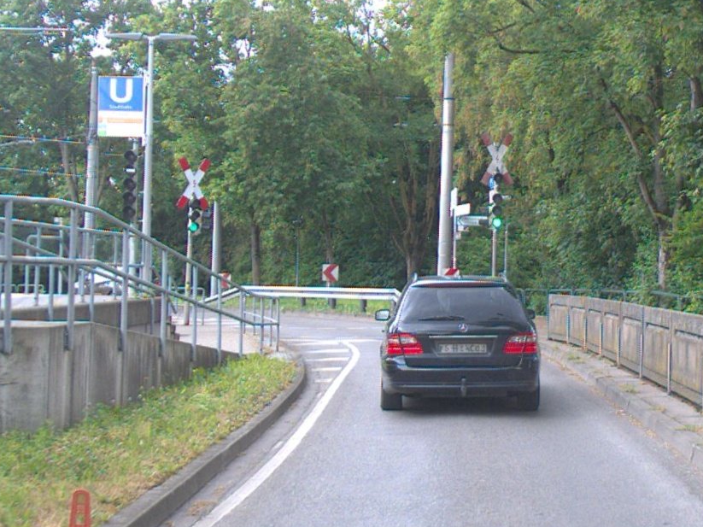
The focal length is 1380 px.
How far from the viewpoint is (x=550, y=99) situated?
36671 millimetres

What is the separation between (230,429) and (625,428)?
3.93 meters

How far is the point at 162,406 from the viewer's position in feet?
40.0

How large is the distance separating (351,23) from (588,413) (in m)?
42.1

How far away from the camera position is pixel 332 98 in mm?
48589

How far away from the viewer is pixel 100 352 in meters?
12.1

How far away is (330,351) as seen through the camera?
2644 centimetres

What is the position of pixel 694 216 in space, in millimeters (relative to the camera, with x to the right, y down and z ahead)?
(6873, -904, 27181)

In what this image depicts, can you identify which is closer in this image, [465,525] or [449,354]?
[465,525]

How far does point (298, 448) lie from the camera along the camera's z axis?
1182 cm

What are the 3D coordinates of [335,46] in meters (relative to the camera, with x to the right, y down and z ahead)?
(-0.58, -7.75, 52.17)

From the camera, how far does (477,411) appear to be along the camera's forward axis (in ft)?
49.0

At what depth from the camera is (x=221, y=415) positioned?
12657mm

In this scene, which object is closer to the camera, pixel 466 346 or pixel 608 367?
pixel 466 346

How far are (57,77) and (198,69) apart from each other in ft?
76.9

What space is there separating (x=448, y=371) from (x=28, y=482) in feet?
19.8

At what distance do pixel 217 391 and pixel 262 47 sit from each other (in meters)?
34.0

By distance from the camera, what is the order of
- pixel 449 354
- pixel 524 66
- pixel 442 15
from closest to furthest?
pixel 449 354 < pixel 442 15 < pixel 524 66

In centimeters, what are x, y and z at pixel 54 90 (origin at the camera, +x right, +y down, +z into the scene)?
(-1475, -827, 7109)

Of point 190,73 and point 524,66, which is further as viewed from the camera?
point 190,73

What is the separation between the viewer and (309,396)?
16.9 metres

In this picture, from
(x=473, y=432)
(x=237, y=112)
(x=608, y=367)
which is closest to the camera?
(x=473, y=432)

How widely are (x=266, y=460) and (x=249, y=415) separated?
2091 millimetres
